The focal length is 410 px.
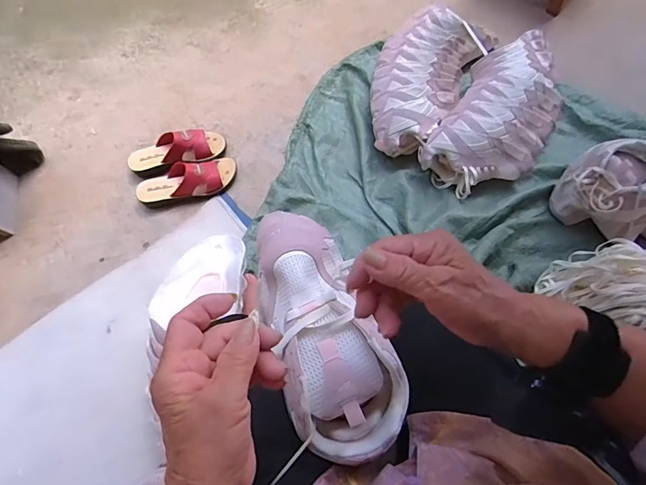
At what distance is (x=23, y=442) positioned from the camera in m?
0.801

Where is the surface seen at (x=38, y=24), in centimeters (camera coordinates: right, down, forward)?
(-91.2, -70.3, 132.4)

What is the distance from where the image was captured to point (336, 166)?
1.014 metres

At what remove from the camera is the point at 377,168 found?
3.213 feet

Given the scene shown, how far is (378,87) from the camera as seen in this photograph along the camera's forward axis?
3.270 ft

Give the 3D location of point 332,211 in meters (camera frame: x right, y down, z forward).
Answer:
(0.022, -0.072, 0.935)

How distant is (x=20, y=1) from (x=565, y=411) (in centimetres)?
185.6

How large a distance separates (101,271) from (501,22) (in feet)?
4.883

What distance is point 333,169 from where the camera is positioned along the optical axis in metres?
1.005

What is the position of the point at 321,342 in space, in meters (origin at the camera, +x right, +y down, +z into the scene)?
(-0.001, 0.098, 0.408)

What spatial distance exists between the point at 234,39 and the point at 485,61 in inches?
29.18

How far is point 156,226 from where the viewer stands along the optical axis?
965mm

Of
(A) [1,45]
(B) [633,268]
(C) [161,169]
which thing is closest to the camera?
(B) [633,268]

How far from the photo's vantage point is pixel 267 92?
1.139m

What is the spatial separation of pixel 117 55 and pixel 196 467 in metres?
1.328

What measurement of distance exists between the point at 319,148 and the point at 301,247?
0.614 meters

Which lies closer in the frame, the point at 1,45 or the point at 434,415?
the point at 434,415

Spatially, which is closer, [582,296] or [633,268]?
[633,268]

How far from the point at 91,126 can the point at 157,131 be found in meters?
0.185

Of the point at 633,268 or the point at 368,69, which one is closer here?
the point at 633,268

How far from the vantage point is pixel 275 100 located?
3.681 ft

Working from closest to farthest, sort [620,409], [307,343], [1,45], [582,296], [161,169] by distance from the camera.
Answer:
1. [620,409]
2. [307,343]
3. [582,296]
4. [161,169]
5. [1,45]

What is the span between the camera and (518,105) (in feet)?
3.017
